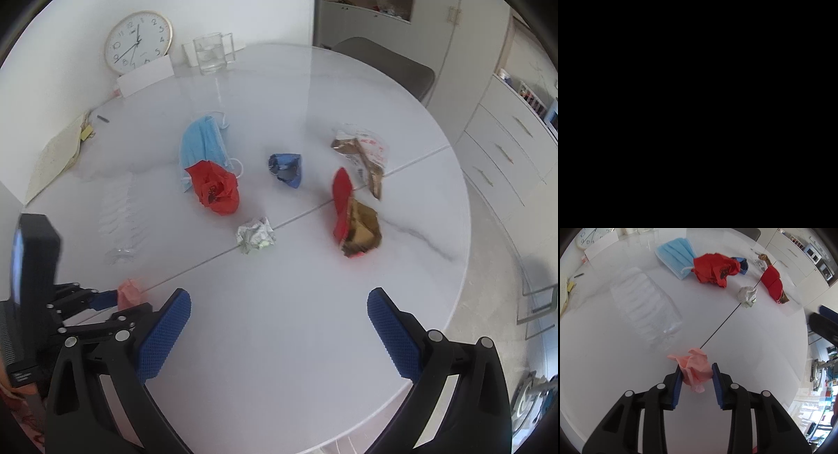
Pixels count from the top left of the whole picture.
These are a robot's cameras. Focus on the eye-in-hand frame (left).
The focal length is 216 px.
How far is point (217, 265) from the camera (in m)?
0.229
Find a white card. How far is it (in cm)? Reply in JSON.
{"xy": [145, 79], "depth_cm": 47.4}
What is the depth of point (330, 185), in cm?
27.7
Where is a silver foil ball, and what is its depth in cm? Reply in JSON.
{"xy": [256, 238], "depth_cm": 22.4}
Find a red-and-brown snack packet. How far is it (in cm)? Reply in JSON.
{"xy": [352, 216], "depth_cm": 21.9}
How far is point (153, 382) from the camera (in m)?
0.164
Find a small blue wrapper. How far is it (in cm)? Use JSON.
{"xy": [287, 170], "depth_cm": 26.3}
